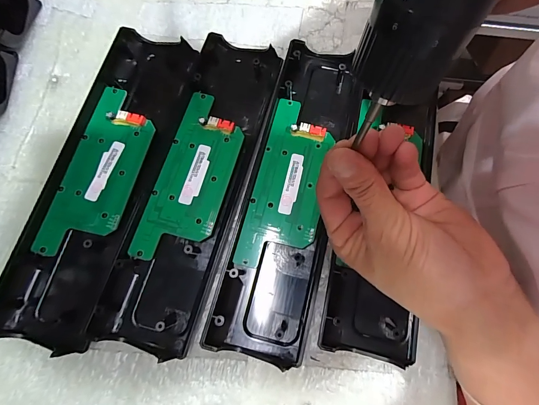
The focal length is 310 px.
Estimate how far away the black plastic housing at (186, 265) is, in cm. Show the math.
Edges: (244, 48), (134, 348)
Actual span ≈ 25.1 cm
Span in pixels = √((244 − 134)² + (348 − 48)²) = 320 px
Depth = focal length × actual span / span in pixels = 310 × 25.1 / 320 = 24.3 cm
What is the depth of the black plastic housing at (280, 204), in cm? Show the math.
Edges: (340, 55), (252, 357)
Actual span ≈ 24.9 cm
Span in pixels = √((340 − 252)² + (357 − 55)²) = 315 px
Depth = focal length × actual span / span in pixels = 310 × 24.9 / 315 = 24.5 cm
